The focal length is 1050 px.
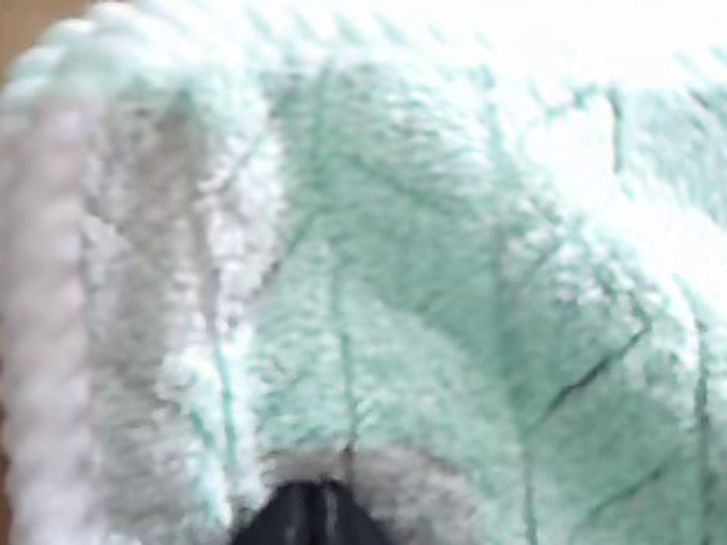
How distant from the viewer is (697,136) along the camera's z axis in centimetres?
14.5

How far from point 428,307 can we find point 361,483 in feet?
0.08

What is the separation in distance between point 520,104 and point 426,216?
20 mm

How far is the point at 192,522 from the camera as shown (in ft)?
0.39

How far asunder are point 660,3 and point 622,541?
76mm

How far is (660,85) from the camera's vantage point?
146mm

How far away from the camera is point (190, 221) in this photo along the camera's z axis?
0.419ft

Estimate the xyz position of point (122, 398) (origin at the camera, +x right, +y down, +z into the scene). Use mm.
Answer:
(-28, 15, 121)

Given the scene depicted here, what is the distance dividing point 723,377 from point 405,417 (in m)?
0.04

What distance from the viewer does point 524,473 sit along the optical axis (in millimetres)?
129

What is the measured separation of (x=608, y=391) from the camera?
0.13 m

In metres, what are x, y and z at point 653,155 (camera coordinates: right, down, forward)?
(0.038, -0.015, 0.143)

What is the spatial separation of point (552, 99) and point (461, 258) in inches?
1.00

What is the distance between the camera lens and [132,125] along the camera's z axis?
128 millimetres

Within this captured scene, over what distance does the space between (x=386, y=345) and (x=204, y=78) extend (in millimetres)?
40

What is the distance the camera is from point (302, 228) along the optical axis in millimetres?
133

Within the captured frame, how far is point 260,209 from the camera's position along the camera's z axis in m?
0.13

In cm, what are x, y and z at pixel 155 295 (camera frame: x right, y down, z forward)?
(-2.5, 0.3, 12.5)
